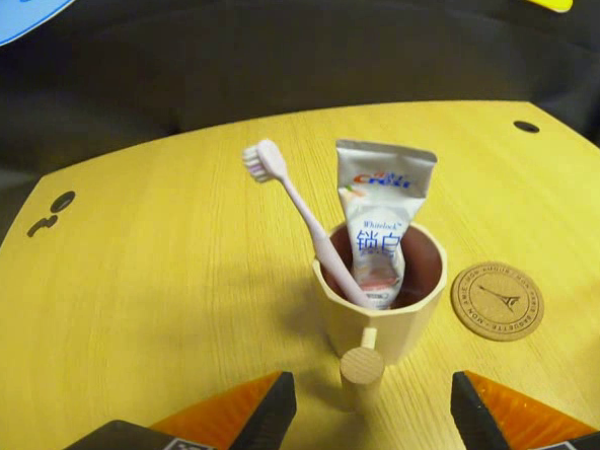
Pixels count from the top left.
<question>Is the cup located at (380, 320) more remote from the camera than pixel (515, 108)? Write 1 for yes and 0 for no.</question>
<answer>0</answer>
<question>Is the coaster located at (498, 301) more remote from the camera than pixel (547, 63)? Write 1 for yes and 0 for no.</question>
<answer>0</answer>
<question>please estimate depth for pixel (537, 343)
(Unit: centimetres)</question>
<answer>19.5 centimetres.</answer>
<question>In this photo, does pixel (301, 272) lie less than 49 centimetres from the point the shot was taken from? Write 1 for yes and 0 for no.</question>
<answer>1</answer>
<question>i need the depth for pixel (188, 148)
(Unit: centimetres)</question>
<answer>48.8 centimetres.</answer>
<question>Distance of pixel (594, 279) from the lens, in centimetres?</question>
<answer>22.4 centimetres.</answer>
